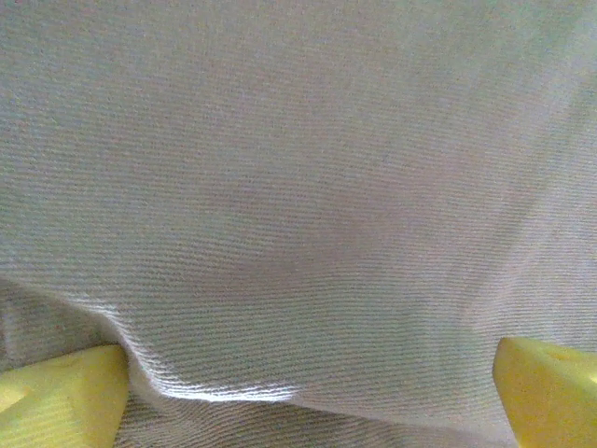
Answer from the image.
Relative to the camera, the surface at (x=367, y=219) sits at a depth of 111 mm.
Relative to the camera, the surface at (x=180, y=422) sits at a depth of 98 mm.
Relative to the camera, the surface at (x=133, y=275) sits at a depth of 88 mm.
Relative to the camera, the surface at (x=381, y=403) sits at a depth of 108 mm.
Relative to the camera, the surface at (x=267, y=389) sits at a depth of 96 mm.
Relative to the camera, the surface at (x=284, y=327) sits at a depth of 102 mm.
